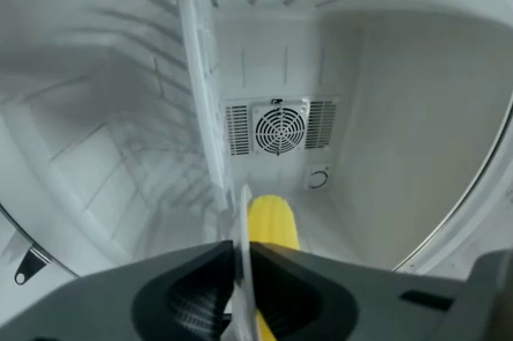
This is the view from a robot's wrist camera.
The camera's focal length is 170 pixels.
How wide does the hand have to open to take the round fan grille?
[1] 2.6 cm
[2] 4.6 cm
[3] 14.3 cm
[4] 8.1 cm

[4] 8.1 cm

